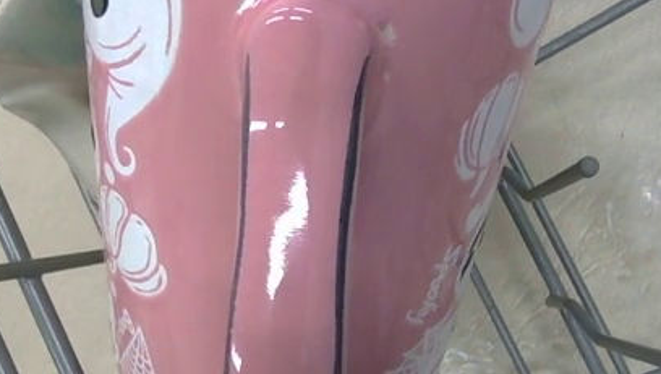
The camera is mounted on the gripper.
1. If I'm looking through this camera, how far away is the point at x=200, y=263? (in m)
0.120 metres.
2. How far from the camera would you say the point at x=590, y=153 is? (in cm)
26.3 centimetres.
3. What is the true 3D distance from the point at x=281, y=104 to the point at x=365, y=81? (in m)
0.013 metres.
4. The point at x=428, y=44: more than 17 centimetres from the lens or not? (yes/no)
No.
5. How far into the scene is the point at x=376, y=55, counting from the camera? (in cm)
10.2 centimetres.
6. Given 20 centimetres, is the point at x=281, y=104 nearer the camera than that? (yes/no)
Yes.
